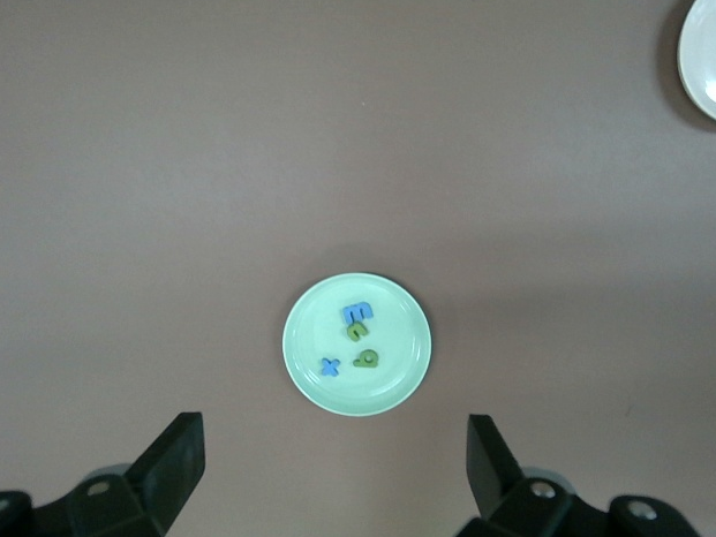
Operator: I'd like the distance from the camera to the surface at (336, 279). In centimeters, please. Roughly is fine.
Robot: It's about 59 cm away.
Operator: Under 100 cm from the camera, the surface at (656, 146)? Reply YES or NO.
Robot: YES.
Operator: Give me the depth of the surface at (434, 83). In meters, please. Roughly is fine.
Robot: It's 0.58 m away.
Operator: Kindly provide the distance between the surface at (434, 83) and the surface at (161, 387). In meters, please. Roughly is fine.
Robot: approx 0.56 m
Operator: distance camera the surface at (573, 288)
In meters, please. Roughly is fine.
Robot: Roughly 0.61 m.
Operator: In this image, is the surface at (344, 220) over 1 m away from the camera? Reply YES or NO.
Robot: NO.
